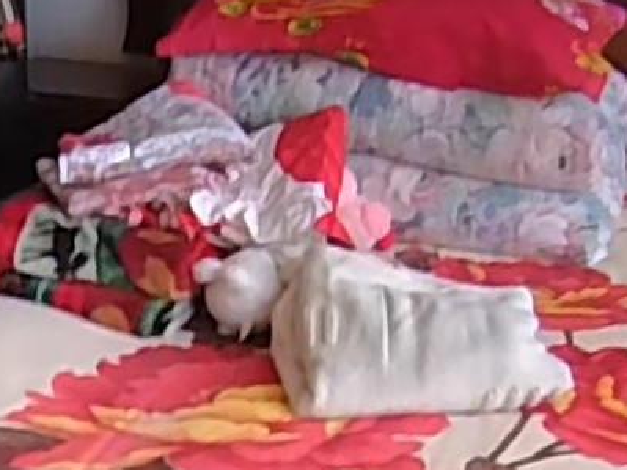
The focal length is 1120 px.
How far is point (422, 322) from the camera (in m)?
1.251
